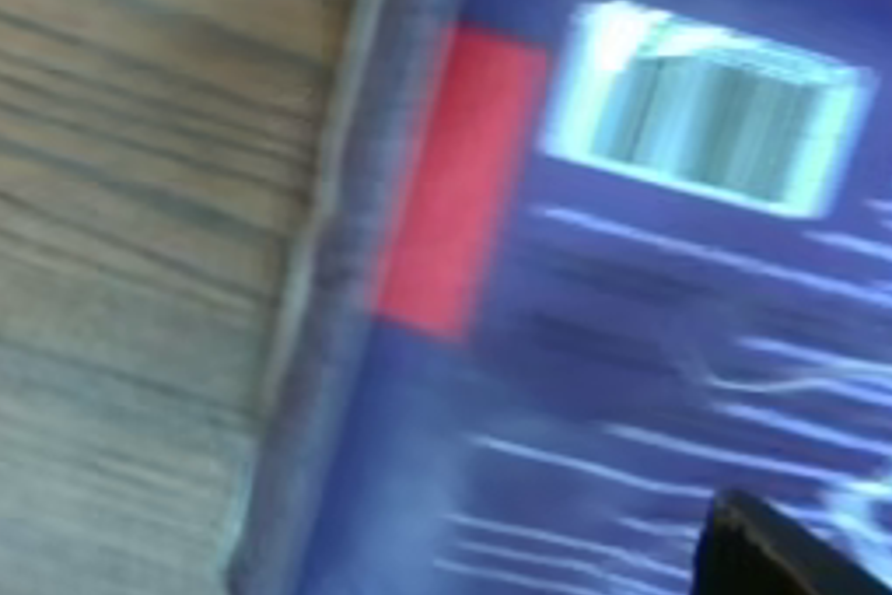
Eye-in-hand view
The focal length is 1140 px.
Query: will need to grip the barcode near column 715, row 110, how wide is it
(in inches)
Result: 0.8 in.
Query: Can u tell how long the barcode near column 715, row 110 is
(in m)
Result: 0.034 m.
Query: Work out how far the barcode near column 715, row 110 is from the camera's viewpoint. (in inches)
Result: 5.1 in.
